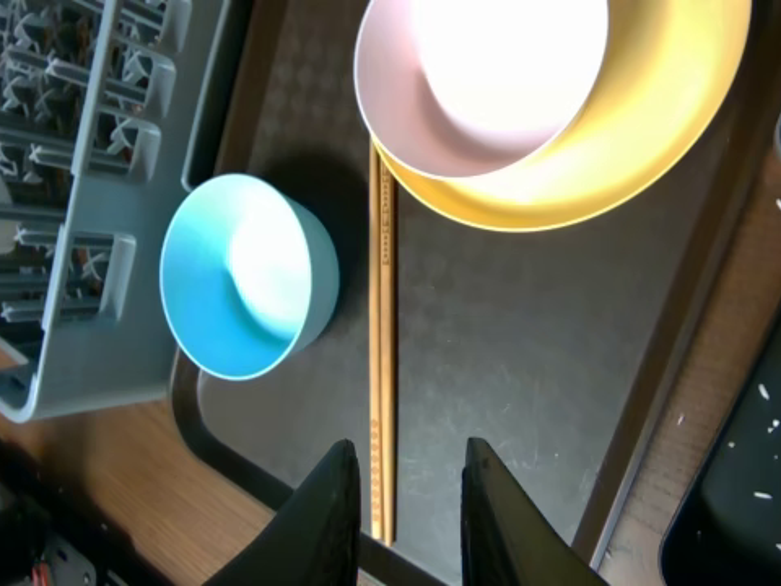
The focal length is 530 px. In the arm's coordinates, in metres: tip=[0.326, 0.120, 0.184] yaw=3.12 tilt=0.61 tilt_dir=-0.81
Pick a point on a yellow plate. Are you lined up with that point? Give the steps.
Yellow plate: pixel (677, 39)
Where the gripper would land if it went straight down: (575, 357)
Error right in the picture ≈ 0.046 m
Error up in the picture ≈ 0.148 m
Picture right, in the arm's axes = (cos(yaw), sin(yaw)) = (cos(3.12), sin(3.12)) = (-1.000, 0.022)
Picture up, in the arm's axes = (-sin(yaw), cos(yaw)) = (-0.022, -1.000)
Move = error right × picture right + error up × picture up = 0.046 × (-1.000, 0.022) + 0.148 × (-0.022, -1.000) = (-0.049, -0.147) m
Target = tip + move = (0.326, 0.120) + (-0.049, -0.147) = (0.277, -0.027) m
Length of the move = √((-0.049)² + (-0.147)²) = 0.155 m
Lined up (within 0.02 m)? 0.155 ≥ 0.02, so no
